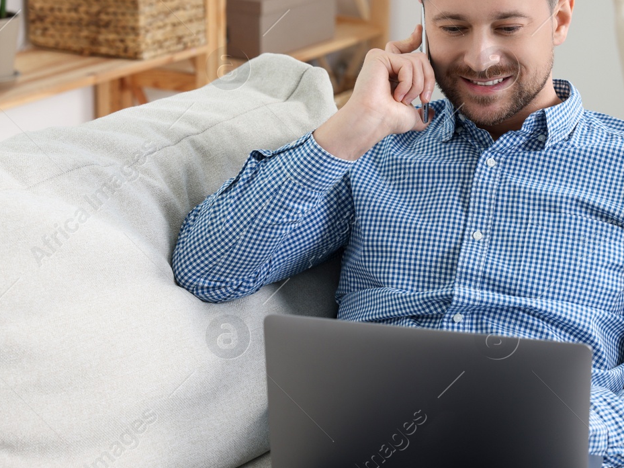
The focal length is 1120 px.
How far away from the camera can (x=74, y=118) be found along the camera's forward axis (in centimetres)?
289

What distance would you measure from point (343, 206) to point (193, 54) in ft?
4.94

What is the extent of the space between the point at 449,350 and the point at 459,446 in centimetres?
9

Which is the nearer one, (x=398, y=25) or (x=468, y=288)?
(x=468, y=288)

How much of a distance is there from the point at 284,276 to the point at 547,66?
40 centimetres

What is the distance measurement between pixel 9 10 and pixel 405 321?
5.56 feet

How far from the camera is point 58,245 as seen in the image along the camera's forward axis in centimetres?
113

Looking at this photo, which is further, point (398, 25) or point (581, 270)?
point (398, 25)

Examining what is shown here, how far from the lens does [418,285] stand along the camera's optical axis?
1.30 m

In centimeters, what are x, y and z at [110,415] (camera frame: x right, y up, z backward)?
(-20, -18, -112)

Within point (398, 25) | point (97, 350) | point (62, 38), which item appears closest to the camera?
point (97, 350)

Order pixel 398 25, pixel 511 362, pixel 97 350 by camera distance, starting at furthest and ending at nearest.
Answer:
pixel 398 25 → pixel 97 350 → pixel 511 362

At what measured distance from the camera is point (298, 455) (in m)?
1.04

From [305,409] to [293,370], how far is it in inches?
1.5

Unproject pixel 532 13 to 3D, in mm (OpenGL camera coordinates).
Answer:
(253, 254, -1273)

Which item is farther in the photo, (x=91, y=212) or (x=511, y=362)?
(x=91, y=212)

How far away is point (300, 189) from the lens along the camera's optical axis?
1263mm

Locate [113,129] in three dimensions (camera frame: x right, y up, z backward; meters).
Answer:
(-0.23, 0.12, -1.33)

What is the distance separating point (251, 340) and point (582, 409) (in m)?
0.44

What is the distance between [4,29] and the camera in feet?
7.68

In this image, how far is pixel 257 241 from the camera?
4.12 feet

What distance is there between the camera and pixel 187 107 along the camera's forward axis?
143 centimetres

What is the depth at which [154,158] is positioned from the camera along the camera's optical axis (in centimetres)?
132
